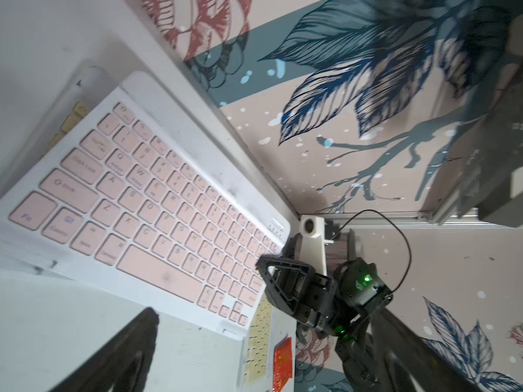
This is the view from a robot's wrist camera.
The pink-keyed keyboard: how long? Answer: I'd say 9.2 inches.
